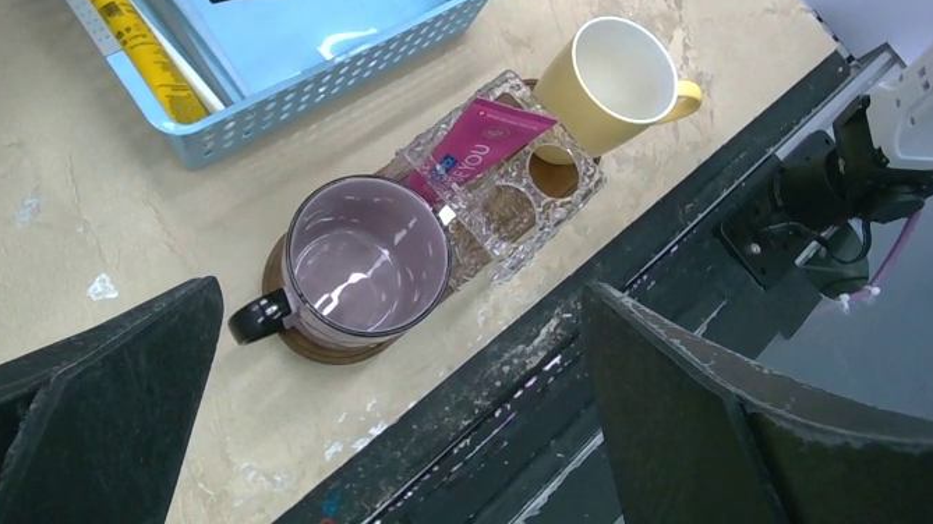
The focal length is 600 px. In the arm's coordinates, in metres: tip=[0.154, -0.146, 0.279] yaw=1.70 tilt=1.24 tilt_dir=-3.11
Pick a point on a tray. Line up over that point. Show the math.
Tray: pixel (292, 346)
Where the gripper would land: (297, 380)
Gap right in the picture ≈ -0.006 m
Gap up in the picture ≈ 0.020 m
Picture right, in the arm's axes = (cos(yaw), sin(yaw)) = (cos(1.70), sin(1.70)) = (-0.129, 0.992)
Picture up, in the arm's axes = (-sin(yaw), cos(yaw)) = (-0.992, -0.129)
Move = gap right × picture right + gap up × picture up = -0.006 × (-0.129, 0.992) + 0.020 × (-0.992, -0.129) = (-0.019, -0.009) m
Target = tip + move = (0.154, -0.146) + (-0.019, -0.009) = (0.135, -0.155) m
Length of the move = √((-0.019)² + (-0.009)²) = 0.021 m
Lined up before the move (within 0.02 m)? 0.021 ≥ 0.02, so no
